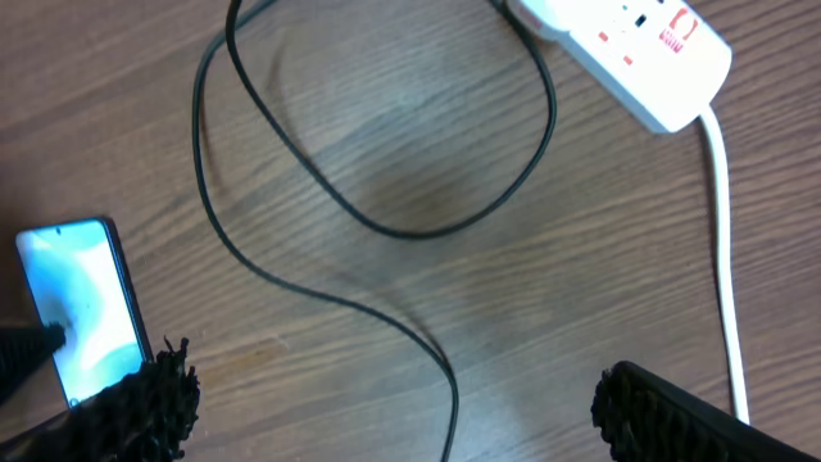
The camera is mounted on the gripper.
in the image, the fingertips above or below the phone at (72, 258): Below
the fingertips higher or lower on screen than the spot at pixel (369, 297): Lower
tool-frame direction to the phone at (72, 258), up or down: Down
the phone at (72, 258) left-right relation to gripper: Left
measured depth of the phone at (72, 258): 12.4 in
